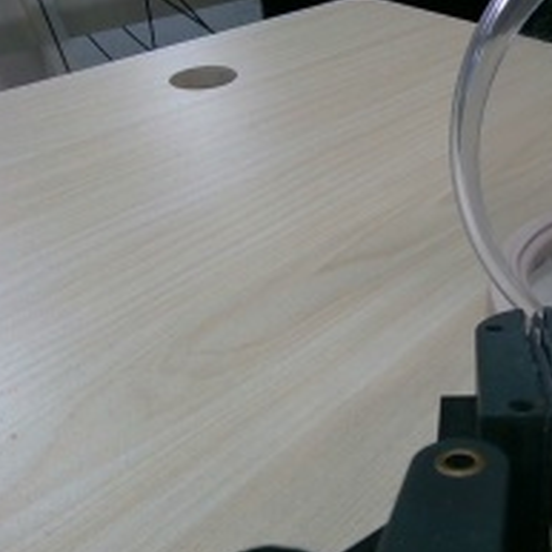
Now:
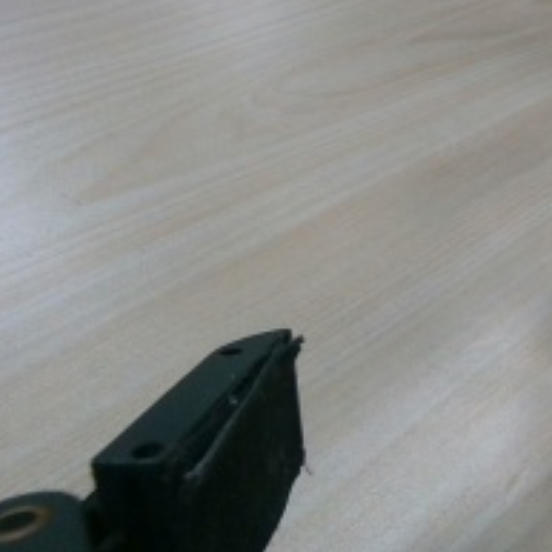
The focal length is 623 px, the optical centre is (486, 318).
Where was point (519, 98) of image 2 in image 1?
[426, 320]
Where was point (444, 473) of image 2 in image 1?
out of view
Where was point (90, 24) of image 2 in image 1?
[4, 303]
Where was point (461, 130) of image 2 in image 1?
[369, 369]
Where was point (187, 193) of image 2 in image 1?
[89, 496]
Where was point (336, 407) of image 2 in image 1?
out of view
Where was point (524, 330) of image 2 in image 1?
out of view
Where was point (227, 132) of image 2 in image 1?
[134, 413]
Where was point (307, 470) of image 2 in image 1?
out of view
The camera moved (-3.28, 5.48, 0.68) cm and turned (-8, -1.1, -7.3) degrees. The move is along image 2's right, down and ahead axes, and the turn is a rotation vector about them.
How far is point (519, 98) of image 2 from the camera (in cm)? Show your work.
Same point in image 1: (426, 320)
Lens distortion: small
Without the rotation = (426, 320) rotated by (8, 1.1, 7.3) degrees = (443, 226)
Shift in y = 226 - 98 = 128 px
Pixels from centre = 226 - 318 = -92 px
Depth = (focal length · move down - pixels from centre · move ahead) / shift = (623 · 5.48 - (-92) · 0.68) / 128 = (3414.04 - (-62.56)) / 128 = 3476.6 / 128 = 27.2 cm
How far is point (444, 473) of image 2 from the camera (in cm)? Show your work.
Same point in image 1: out of view, so can't triangulate
Depth ≈ 15.4 cm
